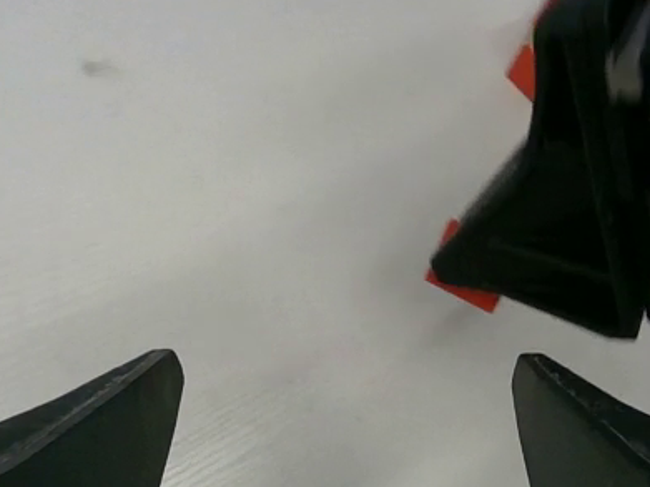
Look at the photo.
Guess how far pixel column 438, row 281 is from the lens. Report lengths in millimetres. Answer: Approximately 261 mm.
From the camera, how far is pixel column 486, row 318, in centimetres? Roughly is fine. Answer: Approximately 35 cm.
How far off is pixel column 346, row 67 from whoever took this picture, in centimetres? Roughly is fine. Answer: Approximately 42 cm.
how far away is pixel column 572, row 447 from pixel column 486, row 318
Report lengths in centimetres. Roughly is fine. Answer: Approximately 25 cm.
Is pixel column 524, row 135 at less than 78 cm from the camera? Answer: Yep.
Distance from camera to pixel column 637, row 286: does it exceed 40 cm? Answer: Nope.
